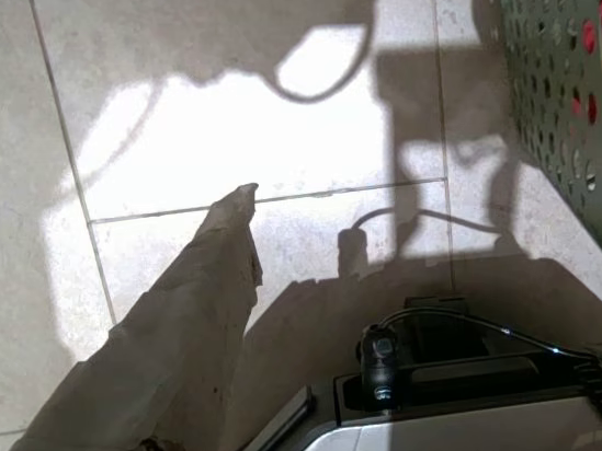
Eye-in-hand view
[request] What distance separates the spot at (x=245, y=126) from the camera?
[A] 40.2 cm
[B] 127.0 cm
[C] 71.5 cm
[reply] C
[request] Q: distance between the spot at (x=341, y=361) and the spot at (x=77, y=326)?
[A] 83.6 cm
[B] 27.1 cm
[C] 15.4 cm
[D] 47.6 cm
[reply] B
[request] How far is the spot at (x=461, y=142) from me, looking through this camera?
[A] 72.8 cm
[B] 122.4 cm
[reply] A
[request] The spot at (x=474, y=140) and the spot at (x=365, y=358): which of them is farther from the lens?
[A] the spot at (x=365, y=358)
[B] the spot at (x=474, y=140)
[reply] B
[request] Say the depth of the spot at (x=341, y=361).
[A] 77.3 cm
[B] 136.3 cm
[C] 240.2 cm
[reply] A
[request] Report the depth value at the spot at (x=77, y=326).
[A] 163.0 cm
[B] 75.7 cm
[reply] B
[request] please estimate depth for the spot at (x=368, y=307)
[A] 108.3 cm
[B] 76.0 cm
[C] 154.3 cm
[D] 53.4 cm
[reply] B
